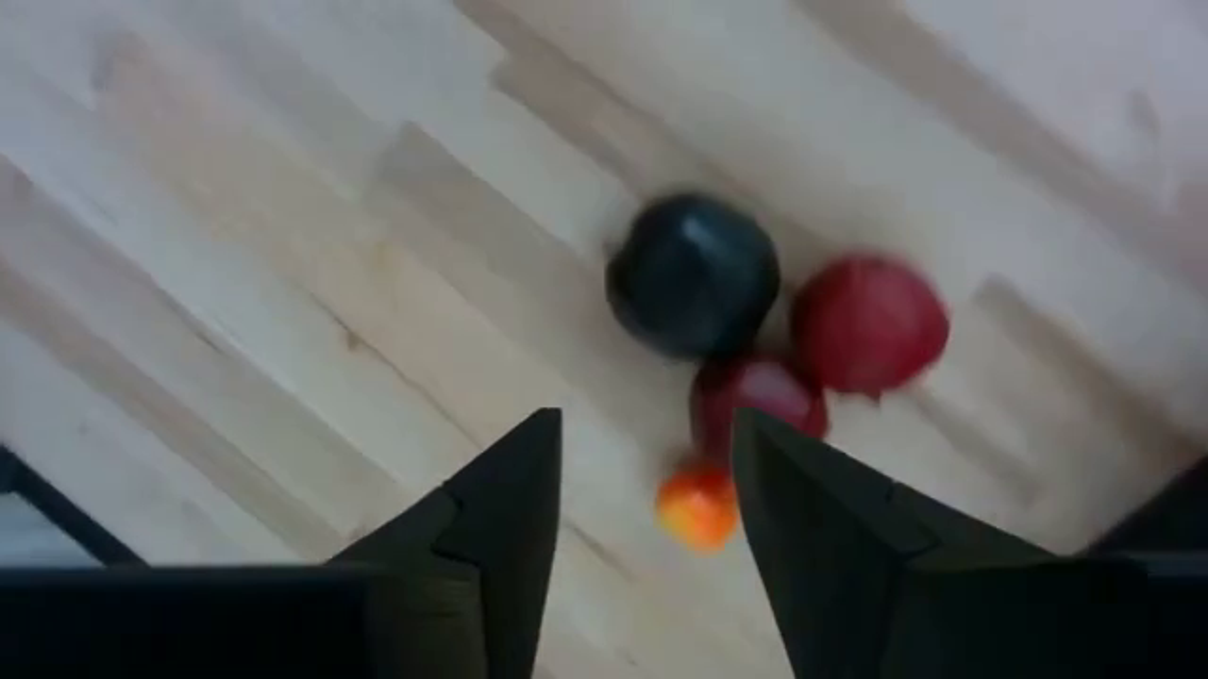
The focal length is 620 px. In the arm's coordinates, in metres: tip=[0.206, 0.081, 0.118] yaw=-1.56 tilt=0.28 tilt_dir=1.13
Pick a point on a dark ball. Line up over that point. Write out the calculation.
Dark ball: at (689, 278)
Where the gripper would land: (705, 329)
Offset right in the image ~ -0.005 m
Offset up in the image ~ 0.017 m
Image right, in the arm's axes = (cos(yaw), sin(yaw)) = (cos(-1.56), sin(-1.56)) = (0.011, -1.000)
Image up, in the arm's axes = (-sin(yaw), cos(yaw)) = (1.000, 0.011)
Move = offset right * image right + offset up * image up = -0.005 * (0.011, -1.000) + 0.017 * (1.000, 0.011) = (0.017, 0.005) m
Target = tip + move = (0.206, 0.081) + (0.017, 0.005) = (0.223, 0.086) m
Distance to move = sqrt(0.017**2 + 0.005**2) = 0.018 m
Lined up before moving (within 0.02 m)? 0.018 < 0.02, so yes
